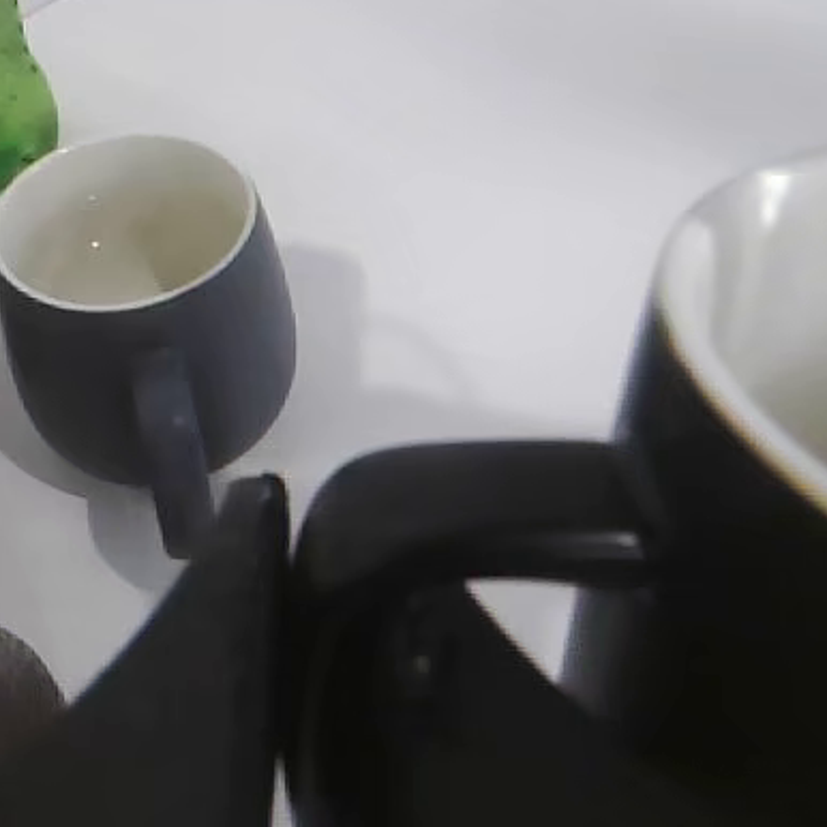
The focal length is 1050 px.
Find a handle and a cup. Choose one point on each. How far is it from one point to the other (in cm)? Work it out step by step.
Handle: pixel (170, 429), depth ≈ 28.2 cm
Cup: pixel (136, 264), depth ≈ 35.8 cm
Offset across the image ≈ 4.9 cm
Depth offset = 35.8 − 28.2 = 7.6 cm
Distance = √(offset across the image² + depth offset²) = √(4.9² + 7.6²) = 9.0 cm
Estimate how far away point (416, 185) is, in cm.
43.5
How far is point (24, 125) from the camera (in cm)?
45.0
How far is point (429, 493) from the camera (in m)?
0.081
